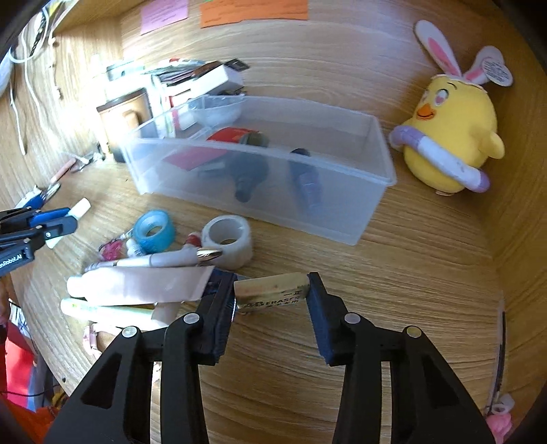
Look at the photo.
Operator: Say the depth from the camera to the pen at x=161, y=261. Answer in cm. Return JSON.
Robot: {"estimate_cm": 13.1}
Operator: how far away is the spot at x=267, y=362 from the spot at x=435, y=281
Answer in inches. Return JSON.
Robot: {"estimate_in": 6.2}
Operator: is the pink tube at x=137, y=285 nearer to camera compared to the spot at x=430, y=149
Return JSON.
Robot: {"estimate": true}
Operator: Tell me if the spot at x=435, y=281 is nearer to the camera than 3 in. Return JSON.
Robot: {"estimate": false}
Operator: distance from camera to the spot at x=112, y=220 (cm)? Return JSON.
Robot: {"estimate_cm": 19.7}
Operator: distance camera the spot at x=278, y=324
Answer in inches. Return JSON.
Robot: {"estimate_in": 5.1}
